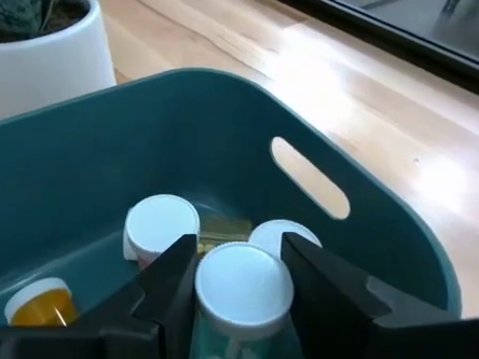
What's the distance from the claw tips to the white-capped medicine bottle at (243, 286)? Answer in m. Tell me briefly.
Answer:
The distance from the fingertips to the white-capped medicine bottle at (243, 286) is 0.022m.
